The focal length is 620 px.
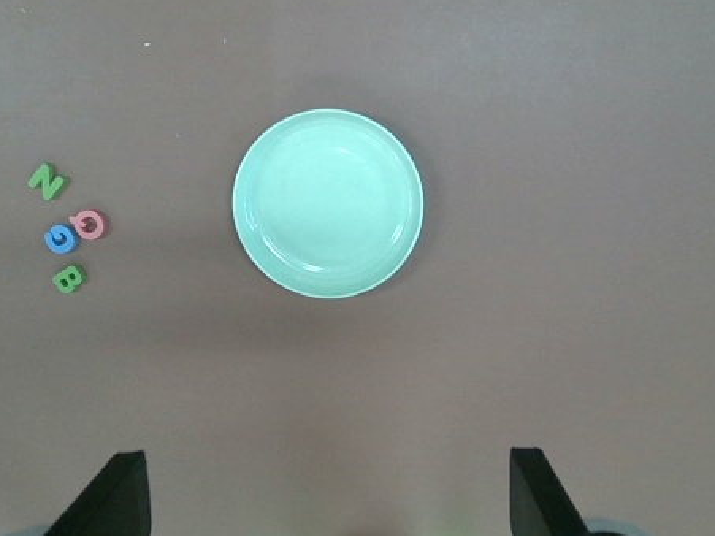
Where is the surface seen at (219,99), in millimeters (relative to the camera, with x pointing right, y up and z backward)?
(-145, 178, -640)

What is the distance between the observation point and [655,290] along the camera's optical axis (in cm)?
66.3

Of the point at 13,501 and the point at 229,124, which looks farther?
the point at 13,501

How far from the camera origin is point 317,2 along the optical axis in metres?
0.61

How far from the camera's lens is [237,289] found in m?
0.69

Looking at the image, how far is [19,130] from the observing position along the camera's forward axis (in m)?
0.66

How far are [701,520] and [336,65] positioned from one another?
26.40 inches

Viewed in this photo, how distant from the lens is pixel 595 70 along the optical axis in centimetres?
61.3

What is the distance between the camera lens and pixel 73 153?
661 mm

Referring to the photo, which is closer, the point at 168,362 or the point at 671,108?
the point at 671,108

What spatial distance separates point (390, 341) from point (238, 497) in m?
0.27

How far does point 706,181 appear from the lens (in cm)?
63.3

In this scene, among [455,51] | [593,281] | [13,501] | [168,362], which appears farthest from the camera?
[13,501]

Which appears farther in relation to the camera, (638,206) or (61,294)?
(61,294)

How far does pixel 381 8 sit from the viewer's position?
2.002ft

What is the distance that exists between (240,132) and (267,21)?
0.12 m

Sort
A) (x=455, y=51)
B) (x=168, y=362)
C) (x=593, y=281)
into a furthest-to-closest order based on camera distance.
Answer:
(x=168, y=362) > (x=593, y=281) > (x=455, y=51)

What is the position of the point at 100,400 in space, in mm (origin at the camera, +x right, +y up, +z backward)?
(-299, -154, -727)

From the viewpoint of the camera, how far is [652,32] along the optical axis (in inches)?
23.68

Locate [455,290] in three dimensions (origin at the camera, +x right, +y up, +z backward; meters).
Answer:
(0.108, -0.025, -0.675)

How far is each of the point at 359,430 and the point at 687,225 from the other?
42.7 centimetres

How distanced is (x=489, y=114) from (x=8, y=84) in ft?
1.67

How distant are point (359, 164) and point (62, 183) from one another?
32.5 cm
